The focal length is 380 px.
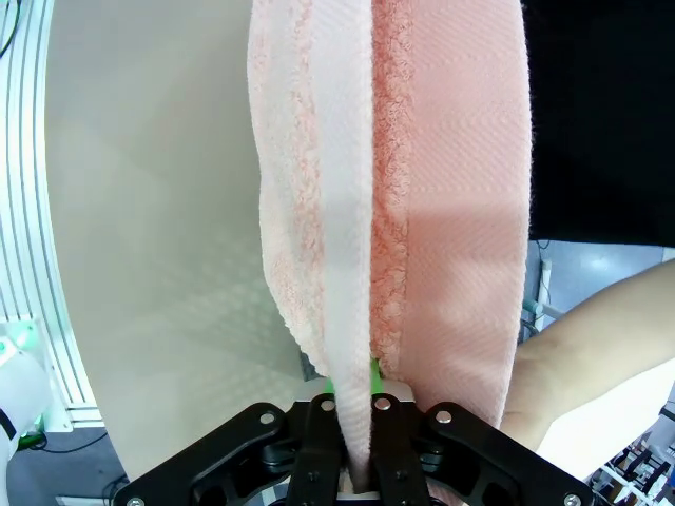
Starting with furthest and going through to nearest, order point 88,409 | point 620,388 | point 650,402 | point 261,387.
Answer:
point 650,402 > point 620,388 > point 88,409 > point 261,387

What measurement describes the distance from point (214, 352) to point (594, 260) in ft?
7.655

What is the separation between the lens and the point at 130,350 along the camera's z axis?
45.6cm

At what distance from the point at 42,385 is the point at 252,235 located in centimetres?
51.3

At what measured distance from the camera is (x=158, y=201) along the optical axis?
43.0 centimetres

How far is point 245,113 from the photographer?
439 mm

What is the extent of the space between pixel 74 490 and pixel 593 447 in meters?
2.300

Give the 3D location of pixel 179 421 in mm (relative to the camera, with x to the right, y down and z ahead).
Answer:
(-238, 243, 500)

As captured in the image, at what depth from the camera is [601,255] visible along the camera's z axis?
2029mm

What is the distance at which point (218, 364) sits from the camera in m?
0.500

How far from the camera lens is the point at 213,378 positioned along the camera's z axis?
19.76 inches

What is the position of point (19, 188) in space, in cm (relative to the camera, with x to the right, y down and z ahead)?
(-53.8, -11.9, 47.1)

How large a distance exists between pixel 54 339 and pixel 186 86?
0.501 meters

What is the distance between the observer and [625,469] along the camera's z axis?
2.209m

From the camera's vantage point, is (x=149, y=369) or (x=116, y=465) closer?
(x=149, y=369)

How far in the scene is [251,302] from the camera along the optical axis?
49.5cm

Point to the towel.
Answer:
(401, 190)

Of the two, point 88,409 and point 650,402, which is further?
point 650,402
